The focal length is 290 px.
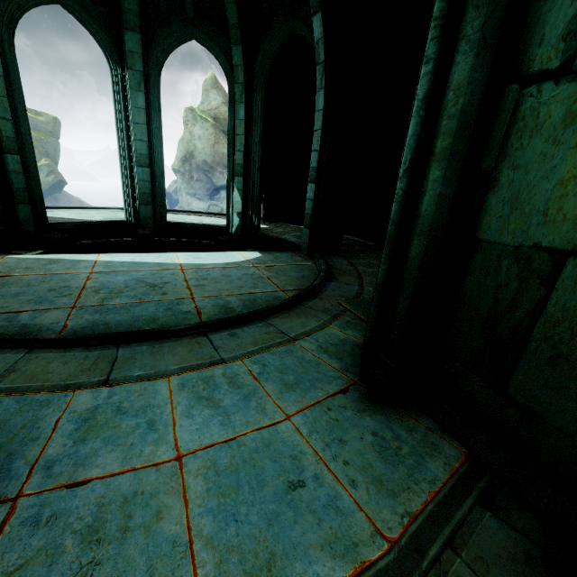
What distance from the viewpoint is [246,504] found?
1771mm

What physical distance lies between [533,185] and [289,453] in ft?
8.27

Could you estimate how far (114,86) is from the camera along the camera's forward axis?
8.74 metres

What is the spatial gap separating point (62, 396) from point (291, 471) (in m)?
2.02

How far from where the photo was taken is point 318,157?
7281mm

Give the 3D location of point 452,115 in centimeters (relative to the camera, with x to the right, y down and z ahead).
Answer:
(119, -125, 209)

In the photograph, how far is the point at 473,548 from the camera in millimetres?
1661

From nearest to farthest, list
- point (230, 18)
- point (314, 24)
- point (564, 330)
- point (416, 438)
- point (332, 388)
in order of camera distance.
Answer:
point (564, 330), point (416, 438), point (332, 388), point (314, 24), point (230, 18)

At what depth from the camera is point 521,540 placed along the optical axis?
172cm

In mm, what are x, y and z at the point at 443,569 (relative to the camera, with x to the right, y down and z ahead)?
(834, 1514, 1556)

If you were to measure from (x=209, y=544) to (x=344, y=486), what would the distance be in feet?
2.92

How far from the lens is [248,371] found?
2979mm

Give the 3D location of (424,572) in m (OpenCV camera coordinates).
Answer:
(0.72, 1.51, 1.54)

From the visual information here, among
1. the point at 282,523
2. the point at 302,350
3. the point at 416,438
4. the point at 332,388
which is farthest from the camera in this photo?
the point at 302,350

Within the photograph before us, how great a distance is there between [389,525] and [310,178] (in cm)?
737

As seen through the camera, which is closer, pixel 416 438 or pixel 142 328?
pixel 416 438

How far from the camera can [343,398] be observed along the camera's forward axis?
8.96 ft

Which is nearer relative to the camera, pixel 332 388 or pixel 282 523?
pixel 282 523

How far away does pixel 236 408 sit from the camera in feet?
8.17

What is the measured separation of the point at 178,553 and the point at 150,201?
33.7 feet

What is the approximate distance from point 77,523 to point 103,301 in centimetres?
336

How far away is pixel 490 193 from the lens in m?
2.18

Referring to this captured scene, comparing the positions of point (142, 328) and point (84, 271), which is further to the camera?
point (84, 271)
